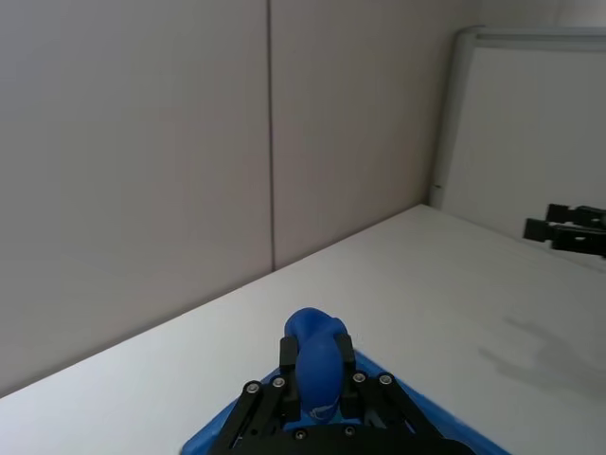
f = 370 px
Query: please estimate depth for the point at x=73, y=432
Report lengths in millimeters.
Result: approximately 349 millimeters
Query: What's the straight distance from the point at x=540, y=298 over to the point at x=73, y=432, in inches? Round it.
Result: approximately 25 inches
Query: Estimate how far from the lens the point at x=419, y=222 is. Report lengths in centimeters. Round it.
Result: approximately 78 centimeters
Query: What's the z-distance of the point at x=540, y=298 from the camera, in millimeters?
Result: approximately 571 millimeters
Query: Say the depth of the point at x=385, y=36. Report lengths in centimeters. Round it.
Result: approximately 59 centimeters
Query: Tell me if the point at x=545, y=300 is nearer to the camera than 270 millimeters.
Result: no
